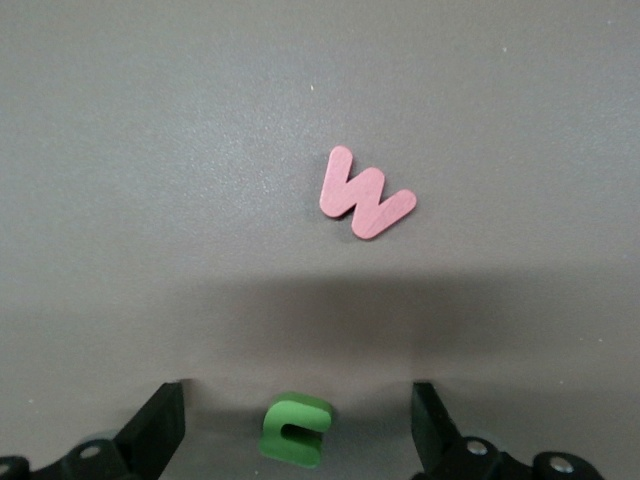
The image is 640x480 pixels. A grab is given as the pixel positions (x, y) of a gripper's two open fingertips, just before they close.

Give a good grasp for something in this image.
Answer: [[323, 249], [394, 147]]

